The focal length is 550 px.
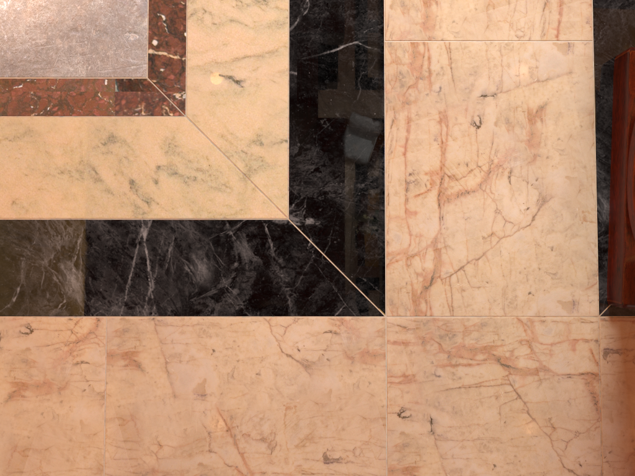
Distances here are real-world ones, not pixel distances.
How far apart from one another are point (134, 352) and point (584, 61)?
4.17ft

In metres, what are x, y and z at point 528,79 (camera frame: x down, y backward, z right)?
(-0.33, -1.31, 0.50)

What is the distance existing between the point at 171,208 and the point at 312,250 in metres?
0.35

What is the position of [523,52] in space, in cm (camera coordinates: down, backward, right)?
(-39, -132, 49)

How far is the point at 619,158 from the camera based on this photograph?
127cm

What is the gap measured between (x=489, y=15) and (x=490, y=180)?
40 cm

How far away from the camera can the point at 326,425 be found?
128cm

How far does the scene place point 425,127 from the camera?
131 centimetres

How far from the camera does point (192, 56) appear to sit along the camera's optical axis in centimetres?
132

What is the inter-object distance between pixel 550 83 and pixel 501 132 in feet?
0.55

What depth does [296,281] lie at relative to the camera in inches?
50.9

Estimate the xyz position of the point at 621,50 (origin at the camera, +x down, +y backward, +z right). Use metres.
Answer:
(-0.40, -1.32, 0.73)

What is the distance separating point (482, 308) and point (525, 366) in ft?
0.55

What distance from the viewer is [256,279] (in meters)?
1.29

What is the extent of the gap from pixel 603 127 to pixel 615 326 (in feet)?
1.55

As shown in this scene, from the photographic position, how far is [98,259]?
1296mm

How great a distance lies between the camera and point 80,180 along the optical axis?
4.28 ft

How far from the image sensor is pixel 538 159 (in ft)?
4.28
